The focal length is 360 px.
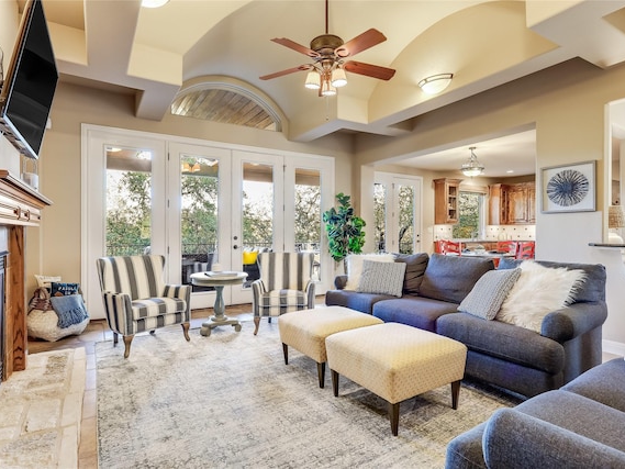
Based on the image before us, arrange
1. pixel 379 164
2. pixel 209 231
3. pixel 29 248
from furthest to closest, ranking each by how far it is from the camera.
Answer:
pixel 379 164
pixel 209 231
pixel 29 248

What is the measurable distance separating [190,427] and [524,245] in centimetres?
655

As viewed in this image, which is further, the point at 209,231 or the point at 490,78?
the point at 209,231

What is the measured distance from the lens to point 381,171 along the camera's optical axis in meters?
7.58

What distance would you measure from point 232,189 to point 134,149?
1.35 meters

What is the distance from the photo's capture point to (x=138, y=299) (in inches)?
144

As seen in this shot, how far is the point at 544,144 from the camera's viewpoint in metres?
3.66

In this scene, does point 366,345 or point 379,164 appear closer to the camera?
point 366,345

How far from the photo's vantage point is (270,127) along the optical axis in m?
5.75

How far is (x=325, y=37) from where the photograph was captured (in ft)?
9.35

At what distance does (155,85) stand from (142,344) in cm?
253

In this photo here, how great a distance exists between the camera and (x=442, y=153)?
6839mm

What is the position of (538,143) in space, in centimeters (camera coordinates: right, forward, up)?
(232, 372, 94)

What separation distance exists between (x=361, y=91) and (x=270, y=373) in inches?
144

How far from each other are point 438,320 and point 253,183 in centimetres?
358

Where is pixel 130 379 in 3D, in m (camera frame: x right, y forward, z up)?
(-1.36, 2.71, -1.08)

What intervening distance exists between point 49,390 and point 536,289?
3.37 metres

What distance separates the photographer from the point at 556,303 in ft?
8.02

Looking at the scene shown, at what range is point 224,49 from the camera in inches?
170

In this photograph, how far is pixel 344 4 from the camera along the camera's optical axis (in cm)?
358

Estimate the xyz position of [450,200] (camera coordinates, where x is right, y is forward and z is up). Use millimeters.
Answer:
(3287, 8605, 810)

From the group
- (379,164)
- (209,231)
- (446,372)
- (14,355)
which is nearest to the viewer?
(446,372)
